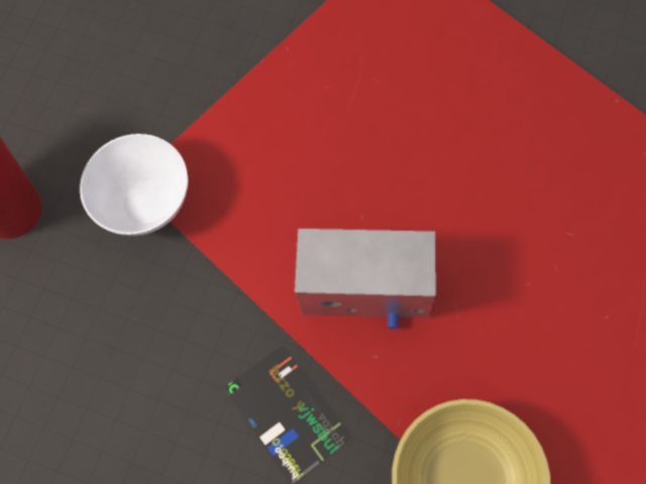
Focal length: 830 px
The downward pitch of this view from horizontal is 71 degrees.
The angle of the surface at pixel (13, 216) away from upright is 6 degrees.
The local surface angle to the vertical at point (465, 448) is 90 degrees.
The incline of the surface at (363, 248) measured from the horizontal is 0 degrees.
